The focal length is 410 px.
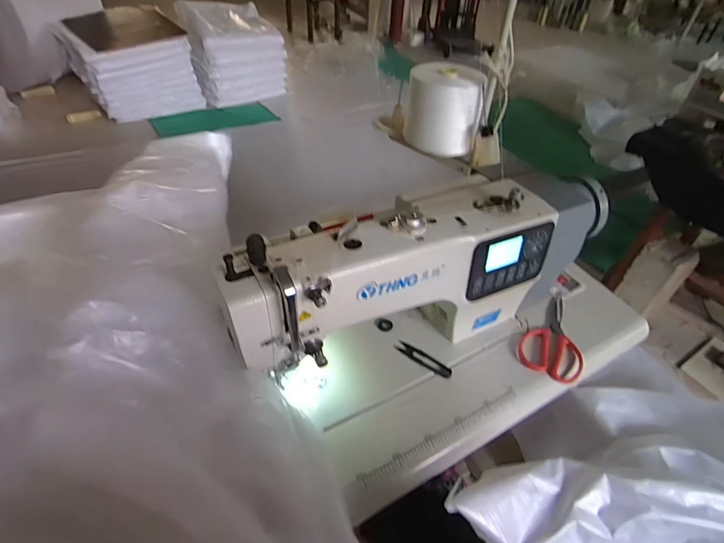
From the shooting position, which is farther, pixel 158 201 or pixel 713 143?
pixel 713 143

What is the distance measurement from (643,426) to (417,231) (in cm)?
72.5

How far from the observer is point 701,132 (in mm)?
1332

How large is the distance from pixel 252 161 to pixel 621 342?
2527 mm

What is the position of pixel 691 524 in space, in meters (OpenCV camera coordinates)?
(0.556, 0.427, 0.640)

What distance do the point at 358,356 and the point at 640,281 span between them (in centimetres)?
139.3

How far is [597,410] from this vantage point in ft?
2.755

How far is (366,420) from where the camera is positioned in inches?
22.51

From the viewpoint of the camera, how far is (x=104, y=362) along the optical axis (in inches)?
17.84

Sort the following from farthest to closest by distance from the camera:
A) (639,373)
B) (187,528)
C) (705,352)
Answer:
(705,352) > (639,373) > (187,528)

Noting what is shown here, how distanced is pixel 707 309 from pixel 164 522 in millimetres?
2106

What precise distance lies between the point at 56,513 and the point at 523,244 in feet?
1.979

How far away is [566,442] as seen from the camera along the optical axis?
1.013 meters

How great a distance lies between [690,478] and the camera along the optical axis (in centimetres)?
68.0

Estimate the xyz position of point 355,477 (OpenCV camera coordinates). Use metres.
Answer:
(-0.005, 0.255, 0.512)

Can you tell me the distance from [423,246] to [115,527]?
41.8cm

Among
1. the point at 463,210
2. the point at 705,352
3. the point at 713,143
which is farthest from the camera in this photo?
the point at 705,352

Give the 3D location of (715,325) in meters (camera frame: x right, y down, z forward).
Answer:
(1.530, 0.232, 1.632)

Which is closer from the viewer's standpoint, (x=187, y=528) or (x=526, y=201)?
(x=187, y=528)

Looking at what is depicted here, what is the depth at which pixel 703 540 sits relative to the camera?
640 millimetres

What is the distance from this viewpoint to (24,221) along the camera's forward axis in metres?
0.632

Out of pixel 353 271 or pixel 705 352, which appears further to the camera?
pixel 705 352

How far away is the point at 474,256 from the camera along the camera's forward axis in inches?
21.07
